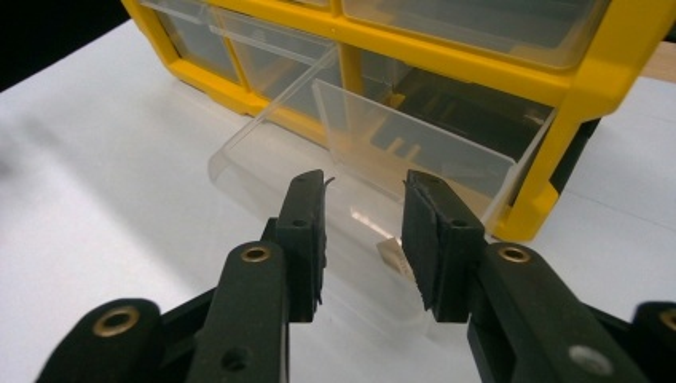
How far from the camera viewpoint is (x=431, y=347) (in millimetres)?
198

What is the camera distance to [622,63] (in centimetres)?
11.8

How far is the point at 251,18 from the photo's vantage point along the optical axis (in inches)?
9.16

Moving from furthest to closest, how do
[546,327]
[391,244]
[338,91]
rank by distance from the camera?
[391,244]
[338,91]
[546,327]

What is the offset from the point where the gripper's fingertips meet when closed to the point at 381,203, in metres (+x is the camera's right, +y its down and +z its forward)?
(0.024, 0.003, 0.148)

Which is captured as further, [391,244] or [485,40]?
[391,244]

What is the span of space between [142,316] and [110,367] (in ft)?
0.03

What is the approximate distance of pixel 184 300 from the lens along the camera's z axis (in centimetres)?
23.3

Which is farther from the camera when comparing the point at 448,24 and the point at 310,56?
the point at 310,56

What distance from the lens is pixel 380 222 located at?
25.1cm

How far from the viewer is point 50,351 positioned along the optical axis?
223mm

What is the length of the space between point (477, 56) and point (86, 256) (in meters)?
0.30

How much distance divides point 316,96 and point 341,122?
0.068ft

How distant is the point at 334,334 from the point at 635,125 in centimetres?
28.0

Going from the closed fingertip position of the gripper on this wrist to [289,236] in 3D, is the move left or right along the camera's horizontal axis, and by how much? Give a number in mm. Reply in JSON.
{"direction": "left", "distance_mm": 19}

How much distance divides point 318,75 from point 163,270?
17.6 centimetres

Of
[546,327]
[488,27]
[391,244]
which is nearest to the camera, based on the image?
[546,327]

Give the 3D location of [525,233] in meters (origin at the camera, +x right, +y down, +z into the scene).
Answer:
(0.109, 0.025, 0.200)

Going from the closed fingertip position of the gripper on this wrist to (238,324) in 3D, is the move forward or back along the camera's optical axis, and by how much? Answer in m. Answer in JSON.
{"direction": "back", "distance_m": 0.059}

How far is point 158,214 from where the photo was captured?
28.0 cm

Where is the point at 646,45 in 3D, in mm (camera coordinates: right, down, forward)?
(101, -47, 112)

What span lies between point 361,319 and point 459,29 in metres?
0.17

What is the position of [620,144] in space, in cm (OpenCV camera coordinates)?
(21.5, -3.5, 26.1)

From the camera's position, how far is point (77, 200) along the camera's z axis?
0.30 meters

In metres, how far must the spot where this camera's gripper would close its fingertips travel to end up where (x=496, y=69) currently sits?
0.09

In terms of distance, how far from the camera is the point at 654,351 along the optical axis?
2.16 inches

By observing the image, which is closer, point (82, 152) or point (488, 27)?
point (488, 27)
